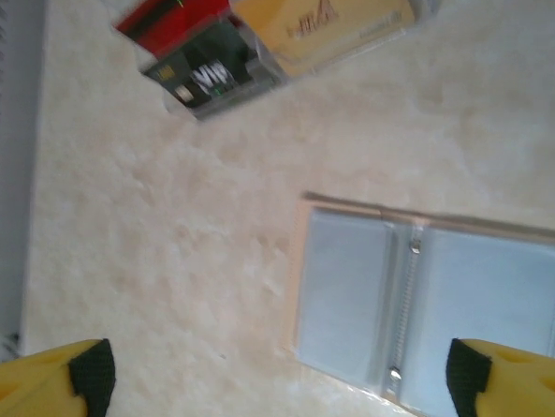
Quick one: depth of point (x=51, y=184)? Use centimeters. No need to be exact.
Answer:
51
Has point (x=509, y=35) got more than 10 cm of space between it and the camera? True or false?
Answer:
true
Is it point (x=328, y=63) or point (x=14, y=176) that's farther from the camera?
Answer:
point (x=14, y=176)
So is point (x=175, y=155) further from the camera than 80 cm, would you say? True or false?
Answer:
false
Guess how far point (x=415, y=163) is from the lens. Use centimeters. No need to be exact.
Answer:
20
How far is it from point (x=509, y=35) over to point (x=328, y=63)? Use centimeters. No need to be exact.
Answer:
10
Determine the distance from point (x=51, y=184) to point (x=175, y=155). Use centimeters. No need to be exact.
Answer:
29
